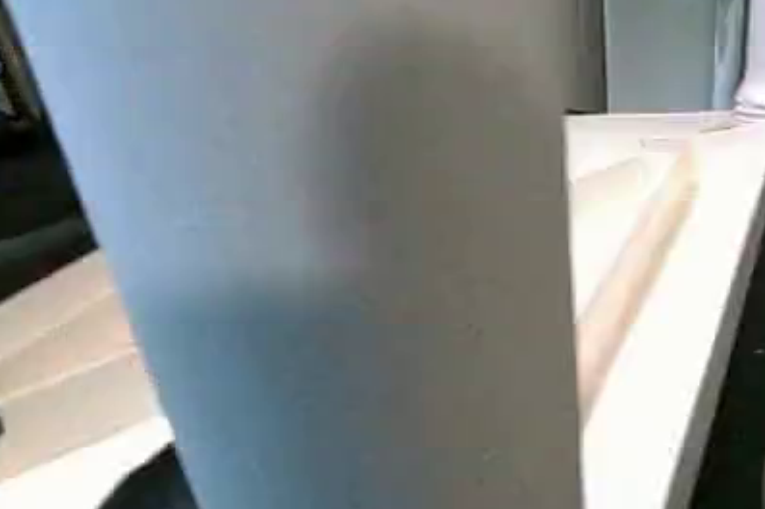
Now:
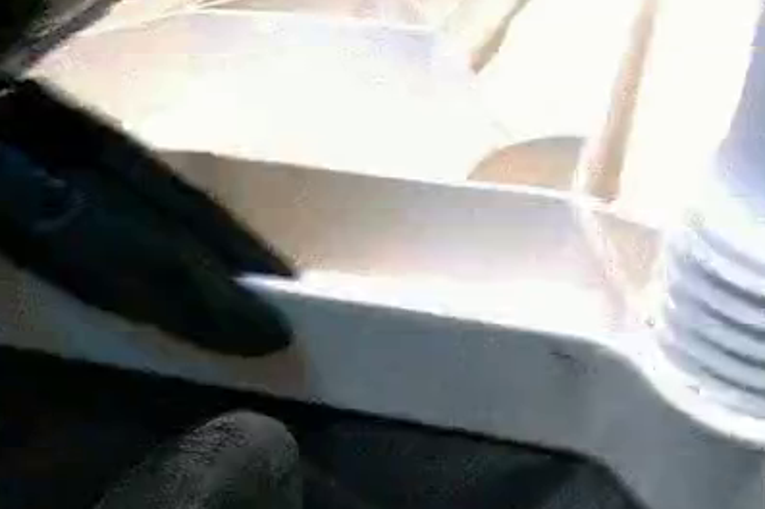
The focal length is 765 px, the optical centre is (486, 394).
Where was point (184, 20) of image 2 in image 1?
[119, 343]
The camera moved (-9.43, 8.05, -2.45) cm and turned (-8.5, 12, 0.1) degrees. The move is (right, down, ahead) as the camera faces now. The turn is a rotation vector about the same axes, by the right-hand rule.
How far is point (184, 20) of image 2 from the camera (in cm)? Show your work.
Match in image 1: (119, 343)
Lens distortion: small
Corrected for the turn = (119, 343) rotated by (8.5, -12, -0.1) degrees = (-116, 212)
Shift in x = -116 - 184 = -300 px
Pixels from centre = -116 - 486 = -602 px
Depth = (focal length × move right - pixels from centre × move ahead) / shift = (765 × (-9.43) - (-602) × (-2.45)) / (-300) = (-7213.95 - 1474.9) / (-300) = -8688.85 / (-300) = 29.0 cm
